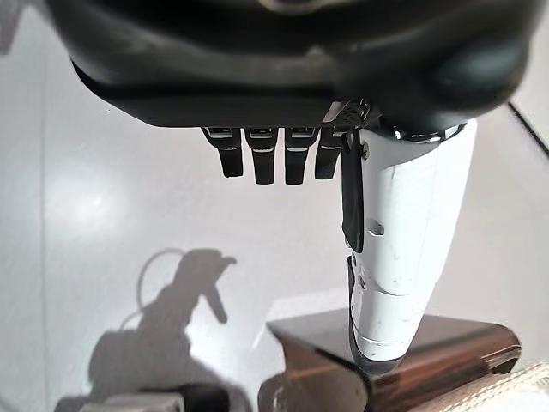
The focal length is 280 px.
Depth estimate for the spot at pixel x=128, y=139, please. Estimated at 69.2 centimeters.
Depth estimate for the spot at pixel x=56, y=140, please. Estimated at 64.0 centimeters.
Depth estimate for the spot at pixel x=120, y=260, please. Estimated at 57.7 centimeters.
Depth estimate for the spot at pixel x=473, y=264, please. Estimated at 87.9 centimeters.
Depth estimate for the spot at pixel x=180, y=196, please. Estimated at 67.4 centimeters.
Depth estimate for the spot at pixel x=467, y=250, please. Estimated at 89.7 centimeters.
